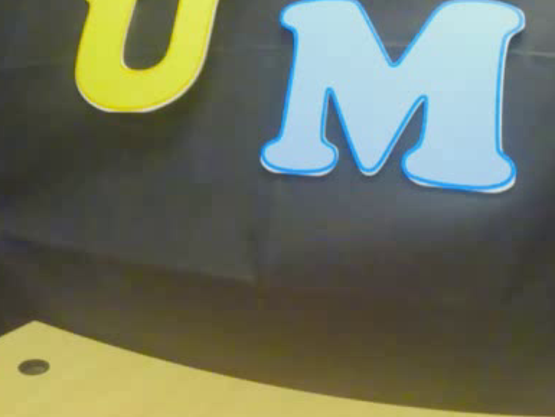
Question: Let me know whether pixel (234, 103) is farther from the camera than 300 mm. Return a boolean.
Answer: True

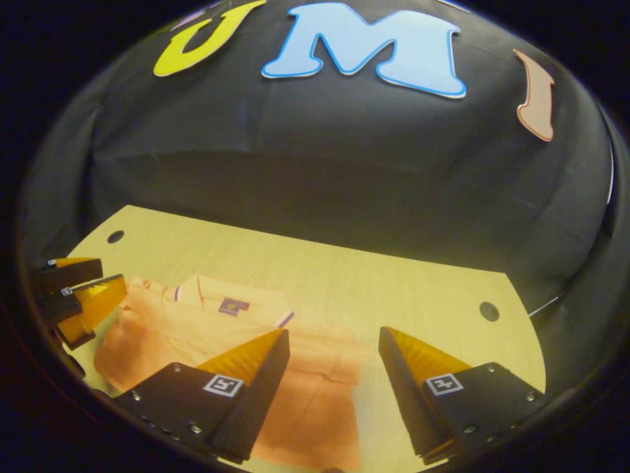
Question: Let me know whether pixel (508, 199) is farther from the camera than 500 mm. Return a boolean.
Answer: False

